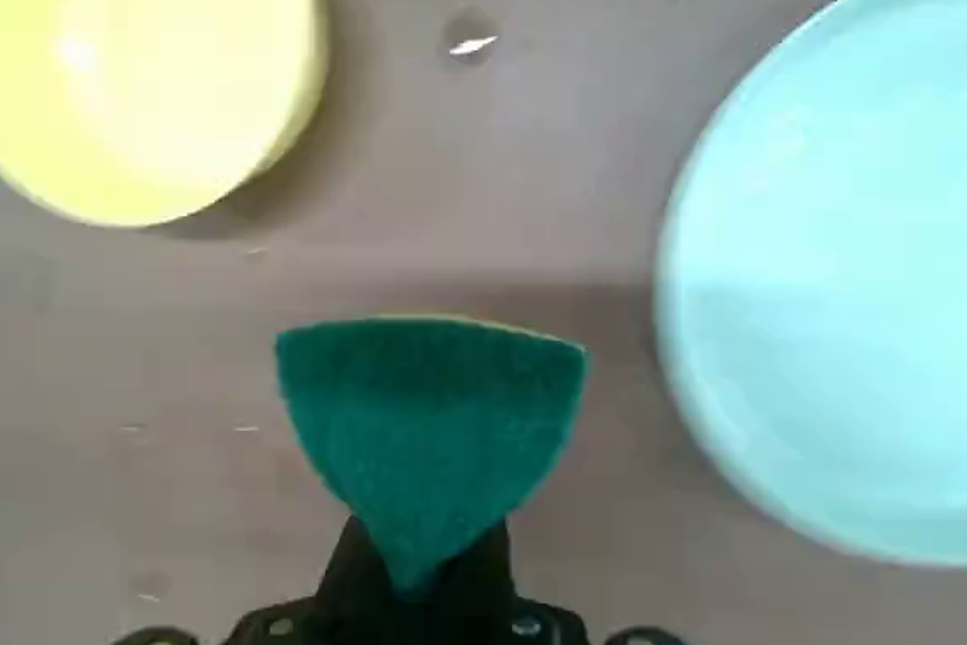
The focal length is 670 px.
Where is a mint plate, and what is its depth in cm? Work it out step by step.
Position in the image: (862, 263)
Opposite edges: (836, 0), (836, 547)
Span in the image = 547 − 0 = 547 px
True span ≈ 17.2 cm
Depth = focal length × true span / span in the image = 670 × 17.2 / 547 = 21.1 cm
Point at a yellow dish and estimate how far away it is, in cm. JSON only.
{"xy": [120, 59], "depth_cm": 23.2}
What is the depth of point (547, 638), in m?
0.098
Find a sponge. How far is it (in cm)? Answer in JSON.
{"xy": [428, 421], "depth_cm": 13.2}
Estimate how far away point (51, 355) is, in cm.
26.7
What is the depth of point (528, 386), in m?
0.137
